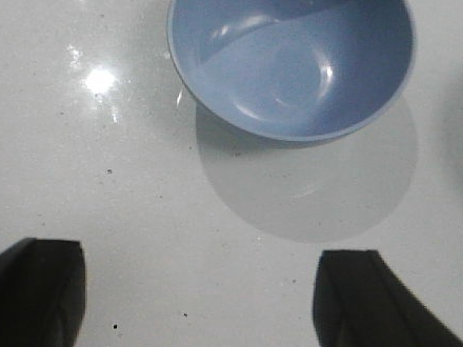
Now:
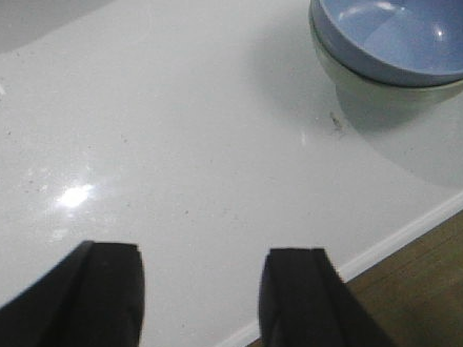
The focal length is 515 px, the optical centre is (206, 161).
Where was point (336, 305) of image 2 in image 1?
on the gripper
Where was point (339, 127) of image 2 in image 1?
out of view
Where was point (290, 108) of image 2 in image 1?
[458, 181]
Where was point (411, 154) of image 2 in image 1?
out of view
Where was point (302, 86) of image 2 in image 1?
out of view
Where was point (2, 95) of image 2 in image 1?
[97, 37]
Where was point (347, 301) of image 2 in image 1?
on the gripper
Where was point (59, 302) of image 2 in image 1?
on the gripper
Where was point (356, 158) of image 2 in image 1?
out of view
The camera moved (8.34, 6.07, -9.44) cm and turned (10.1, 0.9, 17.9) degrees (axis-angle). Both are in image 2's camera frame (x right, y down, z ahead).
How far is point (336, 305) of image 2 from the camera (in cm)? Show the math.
Match in image 1: it moves with the camera, so can't triangulate
Depth by eye ~ 9.4 cm
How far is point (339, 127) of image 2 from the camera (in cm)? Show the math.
Match in image 1: out of view, so can't triangulate
Depth by eye ~ 38.9 cm
